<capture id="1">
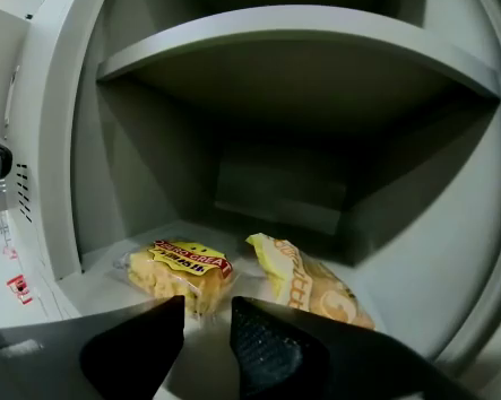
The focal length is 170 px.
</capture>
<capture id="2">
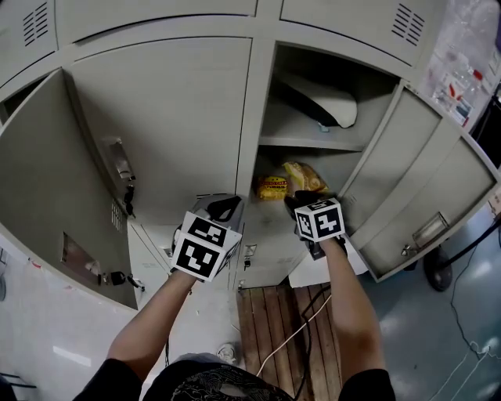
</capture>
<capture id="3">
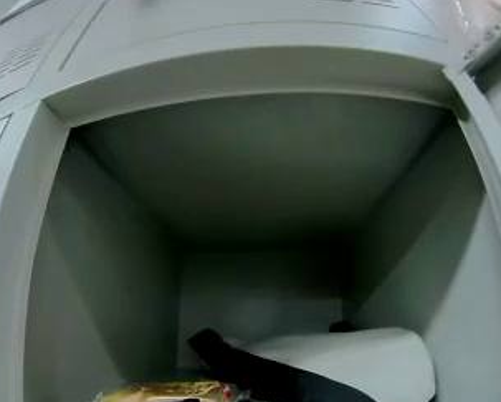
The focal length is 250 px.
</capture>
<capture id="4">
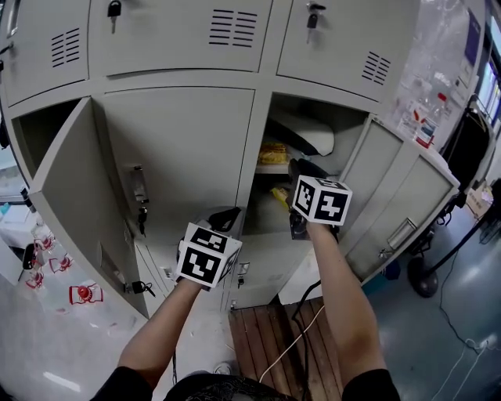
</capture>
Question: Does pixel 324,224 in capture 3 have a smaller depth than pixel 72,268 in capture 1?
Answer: No.

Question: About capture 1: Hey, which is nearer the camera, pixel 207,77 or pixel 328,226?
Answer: Pixel 207,77.

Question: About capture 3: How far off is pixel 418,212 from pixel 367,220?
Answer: Around 12.1 cm.

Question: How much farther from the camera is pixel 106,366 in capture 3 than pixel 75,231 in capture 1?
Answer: 7.4 cm.

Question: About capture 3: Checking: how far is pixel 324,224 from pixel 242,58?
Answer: Around 28.4 cm.

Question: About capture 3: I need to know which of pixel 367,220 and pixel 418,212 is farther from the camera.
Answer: Pixel 367,220.

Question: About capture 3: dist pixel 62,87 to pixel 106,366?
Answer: Around 24.6 cm.

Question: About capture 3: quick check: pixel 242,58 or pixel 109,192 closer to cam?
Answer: Pixel 242,58.

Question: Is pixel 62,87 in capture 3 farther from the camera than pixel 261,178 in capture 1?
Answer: No.

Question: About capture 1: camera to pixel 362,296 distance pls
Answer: Around 17.5 cm.

